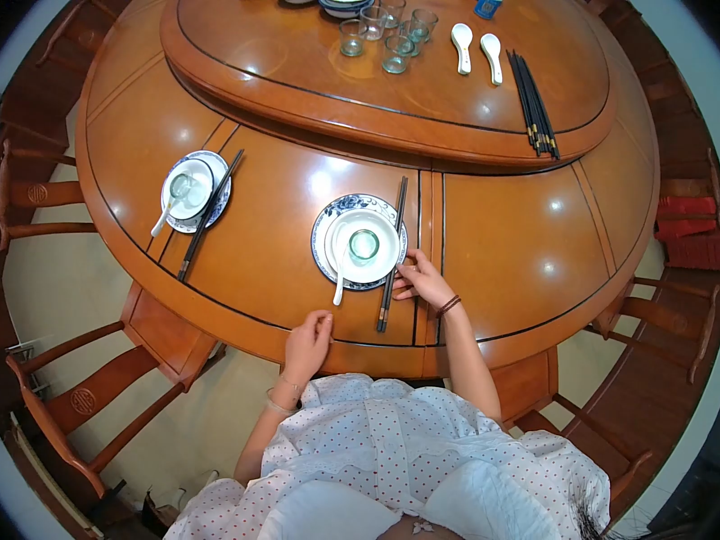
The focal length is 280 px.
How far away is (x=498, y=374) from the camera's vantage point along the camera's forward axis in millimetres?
882

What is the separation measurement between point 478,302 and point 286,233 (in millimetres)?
386

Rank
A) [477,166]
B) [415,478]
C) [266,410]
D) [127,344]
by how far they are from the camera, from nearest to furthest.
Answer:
1. [415,478]
2. [266,410]
3. [477,166]
4. [127,344]

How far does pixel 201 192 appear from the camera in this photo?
17.60 inches

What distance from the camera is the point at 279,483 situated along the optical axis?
0.176 meters

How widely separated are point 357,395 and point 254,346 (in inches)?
8.76

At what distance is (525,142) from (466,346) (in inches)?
15.89

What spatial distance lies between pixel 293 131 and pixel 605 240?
0.793 metres

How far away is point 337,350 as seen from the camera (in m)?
0.479

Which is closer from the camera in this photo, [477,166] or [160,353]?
[477,166]

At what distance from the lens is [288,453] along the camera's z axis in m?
0.204

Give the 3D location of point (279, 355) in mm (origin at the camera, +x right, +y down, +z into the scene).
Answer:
(-155, 163, 496)

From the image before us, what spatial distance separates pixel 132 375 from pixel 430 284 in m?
0.989

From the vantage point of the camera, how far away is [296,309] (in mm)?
483

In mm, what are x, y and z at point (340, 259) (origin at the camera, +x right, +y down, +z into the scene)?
(-32, -17, 440)

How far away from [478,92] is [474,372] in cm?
50.7

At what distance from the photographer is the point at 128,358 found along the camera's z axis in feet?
2.285

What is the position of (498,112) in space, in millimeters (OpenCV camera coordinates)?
(268, -308, 423)

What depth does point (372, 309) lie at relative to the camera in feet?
1.609

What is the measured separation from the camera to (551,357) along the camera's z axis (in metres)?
0.884

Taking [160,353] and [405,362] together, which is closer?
[405,362]

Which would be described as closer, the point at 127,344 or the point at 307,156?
the point at 307,156

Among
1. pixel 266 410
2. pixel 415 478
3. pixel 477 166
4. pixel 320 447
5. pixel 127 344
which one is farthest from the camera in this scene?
pixel 127 344
